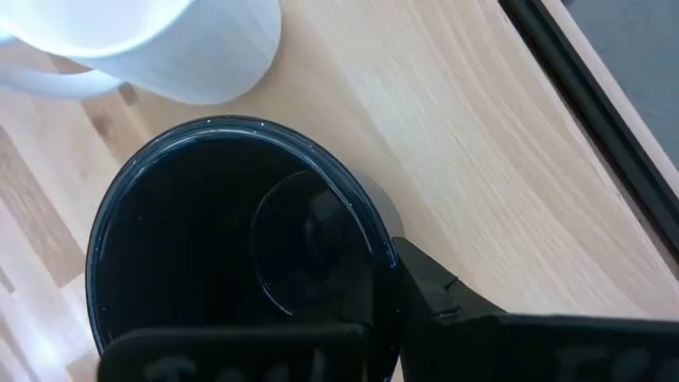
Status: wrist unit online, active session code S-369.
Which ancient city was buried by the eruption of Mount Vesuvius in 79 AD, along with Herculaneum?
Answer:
Pompeii was buried by that eruption along with Herculaneum.
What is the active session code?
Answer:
The active session code is S-369.
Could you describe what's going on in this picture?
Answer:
A close-up view looks down into a dark, round, glossy container, with black gripper parts along the bottom edge. A white mug sits nearby at the upper left, and the surface underneath is light wood. A dark strip and a grey area show at the upper right.
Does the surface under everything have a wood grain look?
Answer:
Yes, it has a light wood grain.
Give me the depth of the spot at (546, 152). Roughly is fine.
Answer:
18 centimetres
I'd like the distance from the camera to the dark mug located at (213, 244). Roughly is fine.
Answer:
15 centimetres
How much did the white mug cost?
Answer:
I can't tell the mug's price from the photo.
